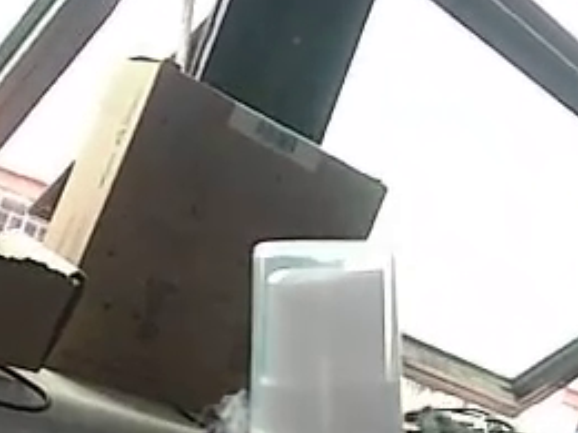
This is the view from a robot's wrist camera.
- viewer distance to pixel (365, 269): 125 millimeters
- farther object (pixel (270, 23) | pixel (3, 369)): pixel (270, 23)
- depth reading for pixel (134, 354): 609 millimeters
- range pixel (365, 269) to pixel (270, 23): 726 millimeters
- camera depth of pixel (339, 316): 125 millimeters
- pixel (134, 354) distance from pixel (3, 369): 118 millimeters
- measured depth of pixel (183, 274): 621 millimeters
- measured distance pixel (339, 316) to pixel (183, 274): 502 millimeters
